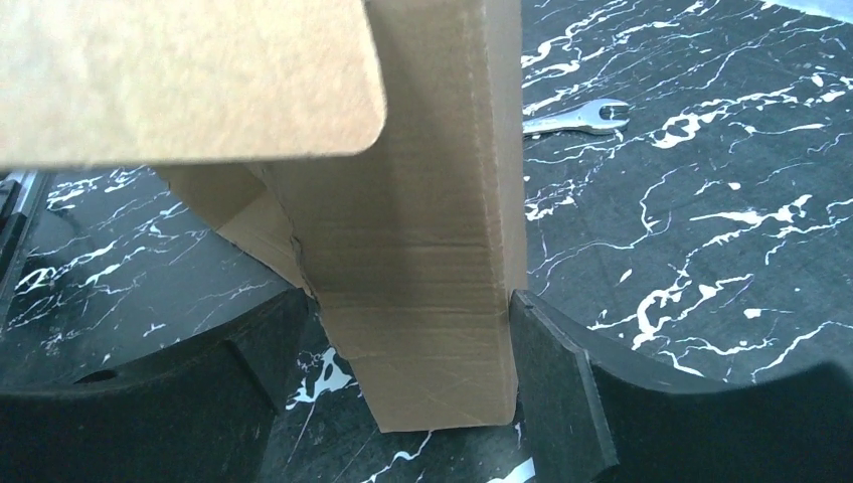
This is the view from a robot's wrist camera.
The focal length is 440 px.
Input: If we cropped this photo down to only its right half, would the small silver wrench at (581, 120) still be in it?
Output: yes
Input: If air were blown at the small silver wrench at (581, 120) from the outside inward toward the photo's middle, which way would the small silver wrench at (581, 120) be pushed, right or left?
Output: left
